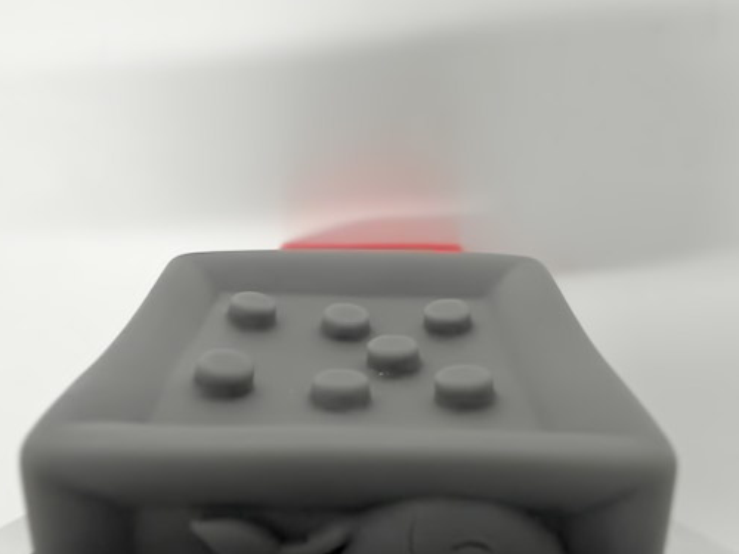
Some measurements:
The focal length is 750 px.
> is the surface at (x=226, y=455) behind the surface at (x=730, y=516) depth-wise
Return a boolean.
False
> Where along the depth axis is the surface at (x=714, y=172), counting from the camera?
Its depth is about 21.3 centimeters.
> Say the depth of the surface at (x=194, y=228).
The surface at (x=194, y=228) sits about 21.9 centimeters away.
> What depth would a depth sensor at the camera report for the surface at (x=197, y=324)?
Somewhere near 9.0 centimeters.
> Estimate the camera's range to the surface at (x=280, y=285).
Somewhere near 10.0 centimeters.
